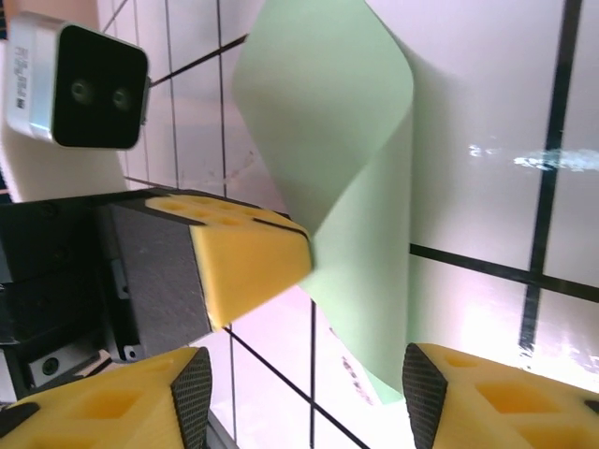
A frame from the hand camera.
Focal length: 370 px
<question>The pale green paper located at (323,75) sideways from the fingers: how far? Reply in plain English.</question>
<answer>Relative to the jaws, the side-to-side position of the pale green paper is 0.8 centimetres right.</answer>
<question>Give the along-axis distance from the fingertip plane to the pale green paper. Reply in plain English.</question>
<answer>Along the tool axis, the pale green paper sits beyond the tool tip by 11.0 centimetres.</answer>
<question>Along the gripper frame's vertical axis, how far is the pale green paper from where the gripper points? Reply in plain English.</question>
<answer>Seen from the wrist camera, the pale green paper sits off the gripper axis vertically, at 6.0 centimetres up.</answer>
